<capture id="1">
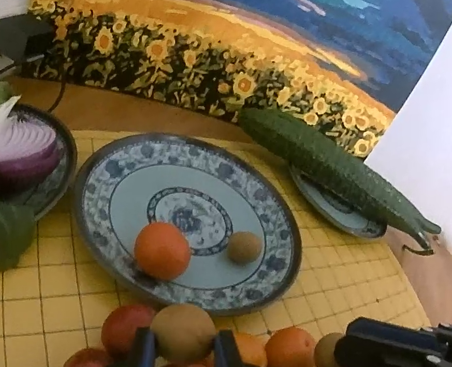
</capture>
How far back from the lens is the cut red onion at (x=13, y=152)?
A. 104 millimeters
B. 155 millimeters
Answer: B
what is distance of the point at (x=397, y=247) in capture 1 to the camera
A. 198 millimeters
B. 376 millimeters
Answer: B
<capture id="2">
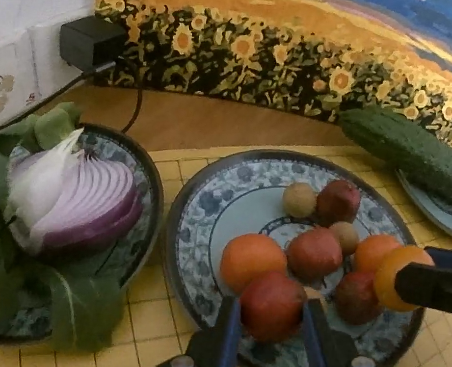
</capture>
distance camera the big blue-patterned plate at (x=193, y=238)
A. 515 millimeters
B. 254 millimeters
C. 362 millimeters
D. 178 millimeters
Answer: D
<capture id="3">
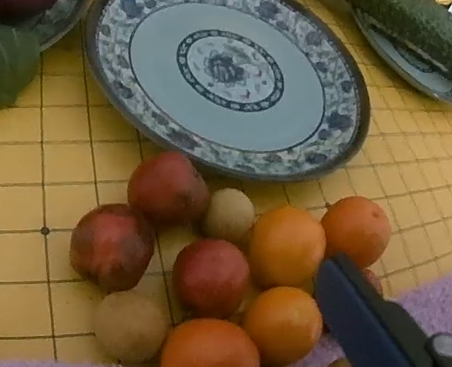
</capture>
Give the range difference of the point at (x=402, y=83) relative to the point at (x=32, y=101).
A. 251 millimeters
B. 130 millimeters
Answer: B
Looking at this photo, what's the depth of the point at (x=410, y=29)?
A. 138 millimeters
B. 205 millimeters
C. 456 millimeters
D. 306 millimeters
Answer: D
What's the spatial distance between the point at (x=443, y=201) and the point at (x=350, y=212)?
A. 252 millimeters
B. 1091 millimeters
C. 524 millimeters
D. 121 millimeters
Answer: D
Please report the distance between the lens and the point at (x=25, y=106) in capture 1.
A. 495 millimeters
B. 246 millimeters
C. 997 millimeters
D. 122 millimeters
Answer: B
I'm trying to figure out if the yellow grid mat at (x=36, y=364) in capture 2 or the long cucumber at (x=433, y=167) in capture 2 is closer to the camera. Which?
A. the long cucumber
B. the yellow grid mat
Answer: B
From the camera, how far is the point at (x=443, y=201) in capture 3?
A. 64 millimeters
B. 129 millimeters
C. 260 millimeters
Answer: C
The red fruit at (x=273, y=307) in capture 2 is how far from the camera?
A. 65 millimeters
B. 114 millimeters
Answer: B
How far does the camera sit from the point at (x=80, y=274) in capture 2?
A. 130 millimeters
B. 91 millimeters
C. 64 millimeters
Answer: A
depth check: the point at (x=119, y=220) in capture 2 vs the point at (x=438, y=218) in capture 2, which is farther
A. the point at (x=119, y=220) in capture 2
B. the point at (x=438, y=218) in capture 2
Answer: B
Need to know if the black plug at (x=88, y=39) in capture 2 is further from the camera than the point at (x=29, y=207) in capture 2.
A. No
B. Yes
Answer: B
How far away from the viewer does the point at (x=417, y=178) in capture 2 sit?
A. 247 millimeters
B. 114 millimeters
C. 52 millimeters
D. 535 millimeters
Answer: A
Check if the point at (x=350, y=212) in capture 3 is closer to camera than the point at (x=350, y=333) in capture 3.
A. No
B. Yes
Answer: A
